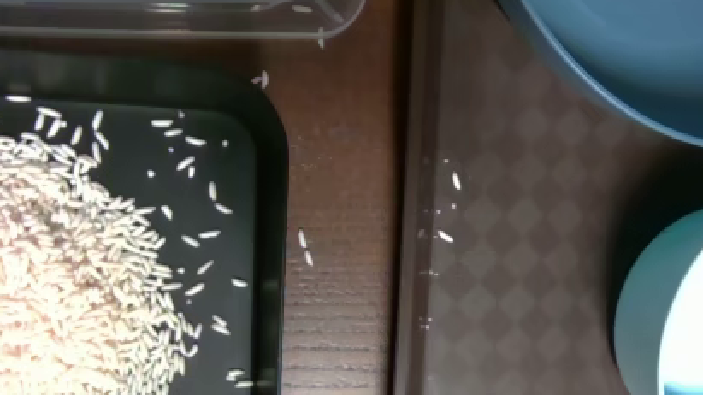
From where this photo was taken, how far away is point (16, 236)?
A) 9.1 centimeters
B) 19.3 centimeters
B)
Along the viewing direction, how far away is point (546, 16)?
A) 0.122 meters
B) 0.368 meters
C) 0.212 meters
C)
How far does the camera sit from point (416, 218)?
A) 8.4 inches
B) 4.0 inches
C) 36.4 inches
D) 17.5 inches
A)
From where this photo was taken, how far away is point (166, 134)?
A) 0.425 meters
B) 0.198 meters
B)
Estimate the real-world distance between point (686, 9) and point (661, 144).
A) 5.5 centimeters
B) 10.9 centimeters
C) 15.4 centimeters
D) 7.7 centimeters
A)
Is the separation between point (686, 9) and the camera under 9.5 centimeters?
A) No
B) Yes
A)
